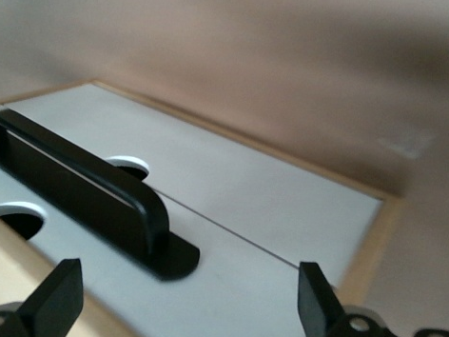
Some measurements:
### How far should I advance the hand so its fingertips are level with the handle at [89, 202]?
Roughly 71 mm

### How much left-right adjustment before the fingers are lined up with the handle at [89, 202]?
Left by 70 mm

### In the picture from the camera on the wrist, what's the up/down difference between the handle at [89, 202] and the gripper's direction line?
Up by 9 mm

